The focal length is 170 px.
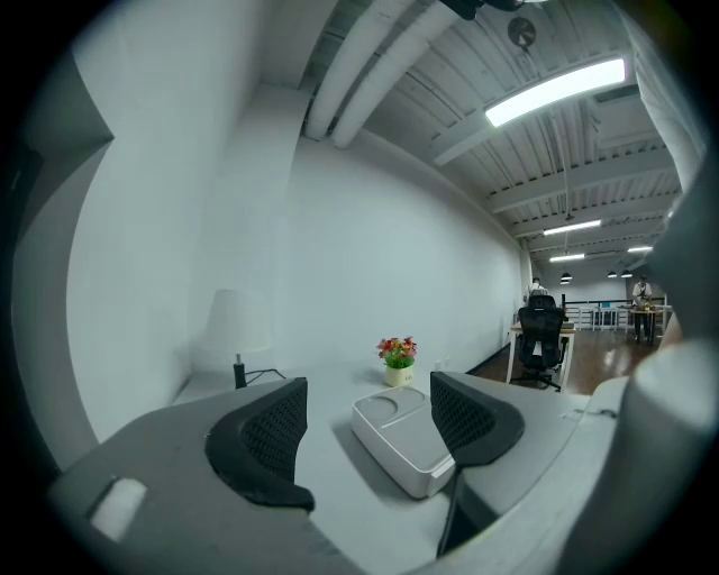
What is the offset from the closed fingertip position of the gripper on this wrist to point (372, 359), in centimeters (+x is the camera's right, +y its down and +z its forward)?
(4.7, 35.4, 81.8)

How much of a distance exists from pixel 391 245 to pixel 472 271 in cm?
145.0

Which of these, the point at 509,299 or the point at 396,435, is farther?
the point at 509,299

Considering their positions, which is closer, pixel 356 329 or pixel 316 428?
pixel 316 428

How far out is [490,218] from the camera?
2.542m

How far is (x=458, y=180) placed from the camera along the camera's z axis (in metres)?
1.961

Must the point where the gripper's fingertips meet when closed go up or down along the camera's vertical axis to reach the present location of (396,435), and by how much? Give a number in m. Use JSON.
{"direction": "down", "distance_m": 0.235}

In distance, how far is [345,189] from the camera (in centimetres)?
119.6

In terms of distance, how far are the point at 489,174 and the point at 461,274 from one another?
69.52 inches

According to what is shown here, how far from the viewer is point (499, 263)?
8.820 feet

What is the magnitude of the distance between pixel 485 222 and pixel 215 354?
3666 millimetres

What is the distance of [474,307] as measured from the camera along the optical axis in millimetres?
2102

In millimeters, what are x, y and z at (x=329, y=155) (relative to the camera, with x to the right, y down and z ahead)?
(-264, -1070, 1136)

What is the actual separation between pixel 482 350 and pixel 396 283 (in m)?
2.104

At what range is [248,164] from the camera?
673 mm

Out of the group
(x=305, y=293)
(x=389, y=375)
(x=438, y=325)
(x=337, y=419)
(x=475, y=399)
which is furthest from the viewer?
(x=438, y=325)

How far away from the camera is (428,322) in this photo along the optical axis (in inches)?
62.71

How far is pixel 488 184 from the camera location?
2193 millimetres

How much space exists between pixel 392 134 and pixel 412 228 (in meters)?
1.033

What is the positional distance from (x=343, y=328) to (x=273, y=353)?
526 millimetres

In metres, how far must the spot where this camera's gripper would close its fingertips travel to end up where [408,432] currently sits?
0.299

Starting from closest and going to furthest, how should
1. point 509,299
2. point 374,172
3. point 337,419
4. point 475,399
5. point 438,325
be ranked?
point 475,399
point 337,419
point 374,172
point 438,325
point 509,299

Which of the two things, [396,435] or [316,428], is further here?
[316,428]

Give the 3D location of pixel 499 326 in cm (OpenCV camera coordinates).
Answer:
(258.7, 70.6, 266.9)

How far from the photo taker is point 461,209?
2.032m

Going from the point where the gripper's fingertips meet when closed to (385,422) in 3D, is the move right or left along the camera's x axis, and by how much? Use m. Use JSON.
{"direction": "right", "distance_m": 0.042}

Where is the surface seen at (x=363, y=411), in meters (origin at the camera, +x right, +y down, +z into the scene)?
(0.001, 0.293, 0.353)
